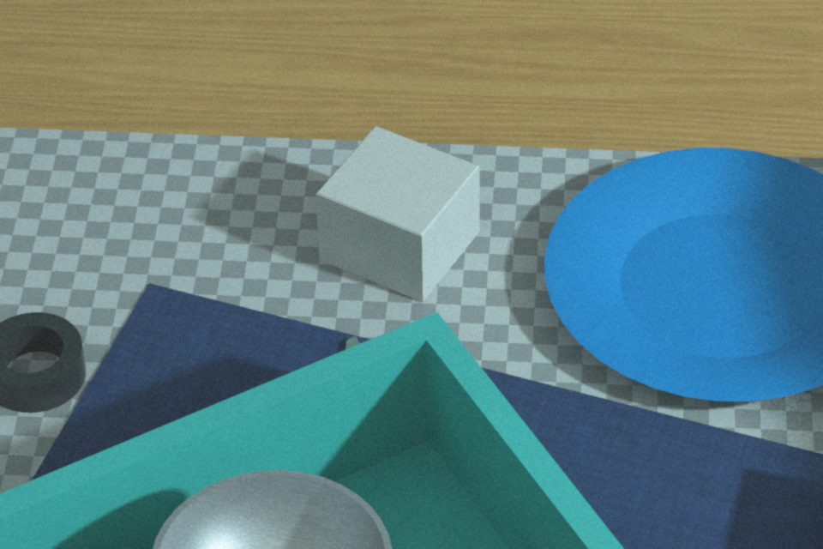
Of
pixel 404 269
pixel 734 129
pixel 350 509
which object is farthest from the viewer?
pixel 734 129

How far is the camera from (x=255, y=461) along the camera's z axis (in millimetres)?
1202

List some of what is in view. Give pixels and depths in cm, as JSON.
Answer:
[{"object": "box", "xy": [399, 213], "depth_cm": 130.8}]

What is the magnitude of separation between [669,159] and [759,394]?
17.1 centimetres

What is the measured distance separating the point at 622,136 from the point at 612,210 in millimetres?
977

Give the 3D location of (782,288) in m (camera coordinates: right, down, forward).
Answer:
(0.190, 0.007, 1.329)

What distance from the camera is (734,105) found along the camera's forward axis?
7.730 feet

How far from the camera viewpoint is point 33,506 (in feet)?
3.752

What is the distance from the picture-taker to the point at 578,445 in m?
1.261

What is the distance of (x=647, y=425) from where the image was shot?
4.164 ft

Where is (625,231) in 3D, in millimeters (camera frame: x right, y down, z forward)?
(112, -23, 1355)

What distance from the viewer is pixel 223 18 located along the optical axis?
8.050ft

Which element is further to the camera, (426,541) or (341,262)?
(341,262)

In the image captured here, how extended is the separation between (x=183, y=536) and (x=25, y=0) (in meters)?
1.413

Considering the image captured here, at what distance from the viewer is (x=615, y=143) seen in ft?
7.621

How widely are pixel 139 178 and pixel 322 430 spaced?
248 mm

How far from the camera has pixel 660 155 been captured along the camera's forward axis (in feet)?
4.539

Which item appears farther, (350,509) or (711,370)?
(711,370)
